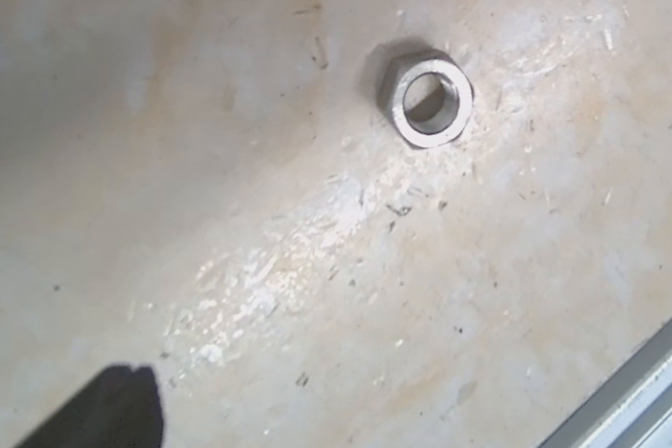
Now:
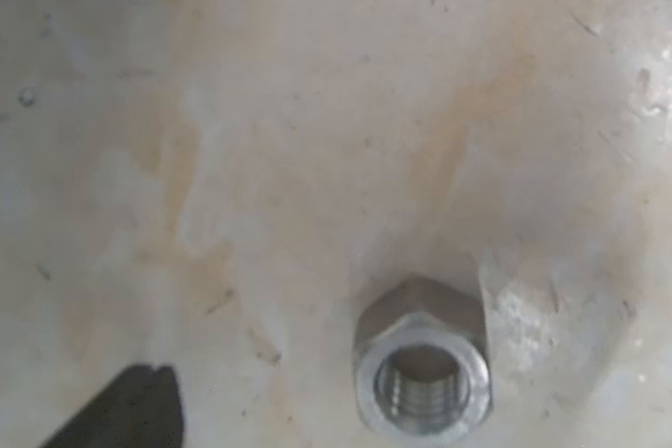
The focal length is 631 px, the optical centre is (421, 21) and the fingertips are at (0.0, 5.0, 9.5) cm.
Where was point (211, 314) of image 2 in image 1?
[297, 15]
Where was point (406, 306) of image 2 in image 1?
[434, 58]
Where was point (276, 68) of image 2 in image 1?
out of view
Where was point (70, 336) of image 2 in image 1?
out of view
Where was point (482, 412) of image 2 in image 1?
[436, 156]
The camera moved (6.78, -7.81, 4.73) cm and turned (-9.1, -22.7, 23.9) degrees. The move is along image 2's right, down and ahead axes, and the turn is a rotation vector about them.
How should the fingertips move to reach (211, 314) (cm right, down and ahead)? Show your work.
In image 1: (297, 15)
Lens distortion: small
Without the rotation = (297, 15) rotated by (9.1, 22.7, -23.9) degrees = (531, -85)
Parallax in y = -85 - 314 = -399 px
Pixels from centre = -85 - 21 = -106 px
Depth = (focal length * move down - pixels from centre * move ahead) / parallax = (631 * (-7.81) - (-106) * 4.73) / (-399) = (-4928.11 - (-501.38)) / (-399) = -4426.73 / (-399) = 11.1 cm
Right of the camera ~ -3.7 cm
Down from the camera ~ 4.8 cm
From the fingertips = (right, down, depth) - fingertips = (-3.7, 4.8, 11.1) - (0.0, 5.0, 9.5) = (-3.7, -0.2, 1.6) cm
Between the fingers? no
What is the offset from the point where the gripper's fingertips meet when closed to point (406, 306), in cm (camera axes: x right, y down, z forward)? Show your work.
In image 1: (434, 58)
Lens distortion: small
Without the rotation = (434, 58) rotated by (9.1, 22.7, -23.9) degrees = (687, -107)
Parallax in y = -107 - 306 = -413 px
Pixels from centre = -107 - 21 = -128 px
Depth = (focal length * move down - pixels from centre * move ahead) / parallax = (631 * (-7.81) - (-128) * 4.73) / (-413) = (-4928.11 - (-605.44)) / (-413) = -4322.67 / (-413) = 10.5 cm
Right of the camera ~ -0.3 cm
Down from the camera ~ 4.4 cm
From the fingertips = (right, down, depth) - fingertips = (-0.3, 4.4, 10.5) - (0.0, 5.0, 9.5) = (-0.3, -0.6, 1.0) cm
Between the fingers? maybe
